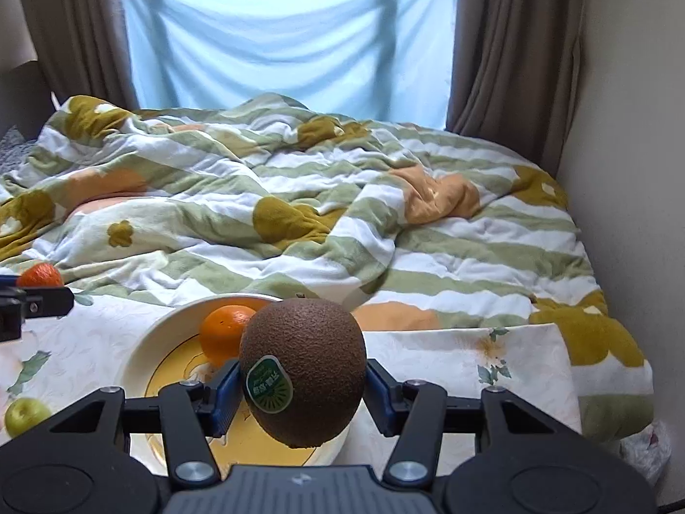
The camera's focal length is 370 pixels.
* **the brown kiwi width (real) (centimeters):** 4.2
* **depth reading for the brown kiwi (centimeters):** 11.5
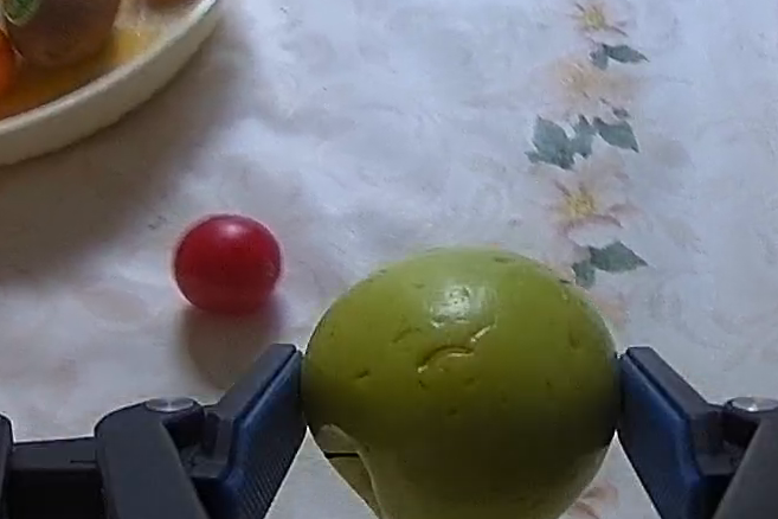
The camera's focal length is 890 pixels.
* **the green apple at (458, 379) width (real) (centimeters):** 4.4
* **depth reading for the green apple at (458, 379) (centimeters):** 11.4
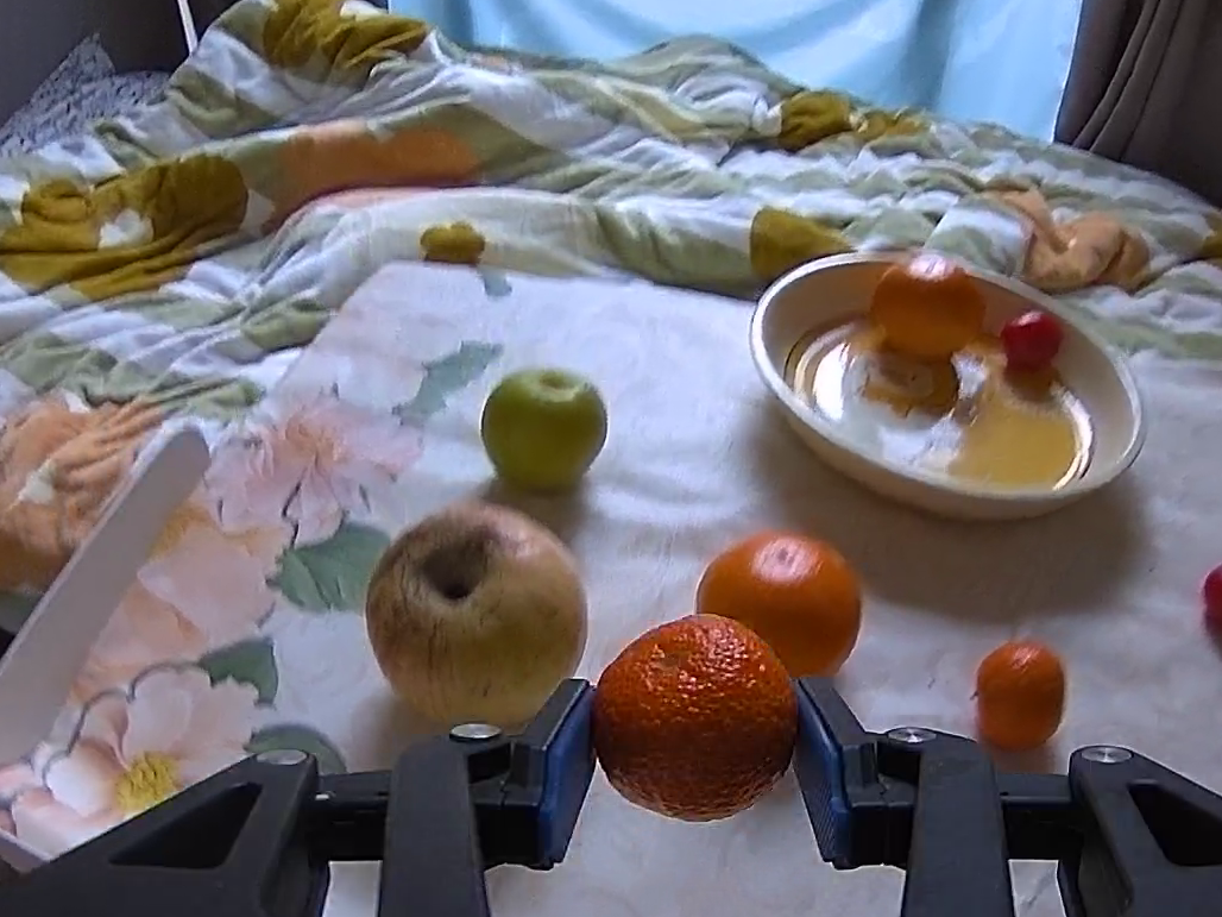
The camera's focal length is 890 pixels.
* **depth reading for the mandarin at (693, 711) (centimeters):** 12.9
